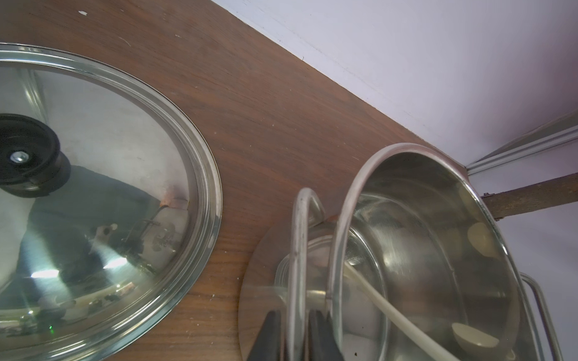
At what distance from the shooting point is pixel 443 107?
1.751 ft

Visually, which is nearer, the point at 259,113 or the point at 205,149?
the point at 205,149

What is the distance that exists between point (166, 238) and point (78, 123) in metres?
0.122

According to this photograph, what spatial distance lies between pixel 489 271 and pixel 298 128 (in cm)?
30.5

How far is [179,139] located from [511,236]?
87.4 cm

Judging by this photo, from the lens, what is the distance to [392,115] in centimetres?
56.1

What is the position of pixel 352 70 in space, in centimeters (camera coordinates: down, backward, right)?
(-22.4, -46.4, 14.0)

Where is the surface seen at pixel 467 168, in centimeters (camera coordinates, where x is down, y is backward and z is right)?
(-3.9, -72.2, 62.3)

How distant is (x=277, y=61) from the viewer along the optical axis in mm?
406

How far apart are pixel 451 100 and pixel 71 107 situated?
27.09 inches

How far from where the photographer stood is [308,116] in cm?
39.7

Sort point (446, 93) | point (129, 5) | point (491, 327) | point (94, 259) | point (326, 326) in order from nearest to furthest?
point (326, 326) → point (94, 259) → point (491, 327) → point (129, 5) → point (446, 93)

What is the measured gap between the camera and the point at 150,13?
0.306 metres

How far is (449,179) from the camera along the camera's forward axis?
0.202 m

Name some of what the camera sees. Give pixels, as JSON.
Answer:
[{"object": "pot handle", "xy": [299, 235]}]

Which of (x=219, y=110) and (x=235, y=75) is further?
(x=235, y=75)

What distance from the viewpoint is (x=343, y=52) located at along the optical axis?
43.4 cm

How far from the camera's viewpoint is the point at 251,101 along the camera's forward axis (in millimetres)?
336
